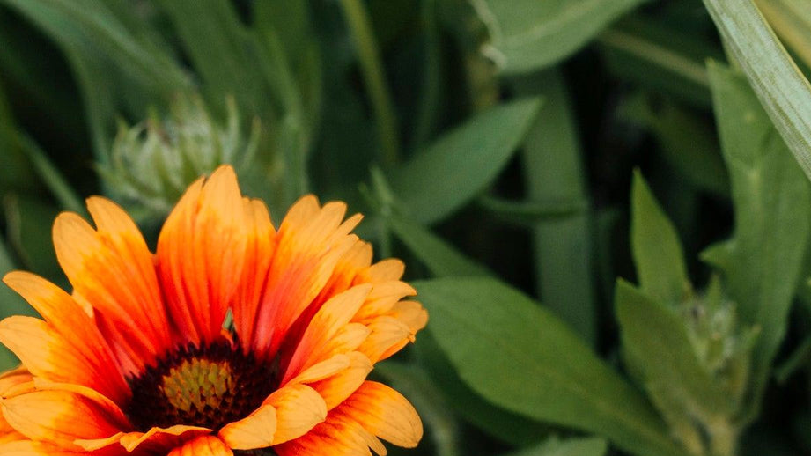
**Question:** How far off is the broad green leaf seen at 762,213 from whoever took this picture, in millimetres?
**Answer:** approximately 278 millimetres

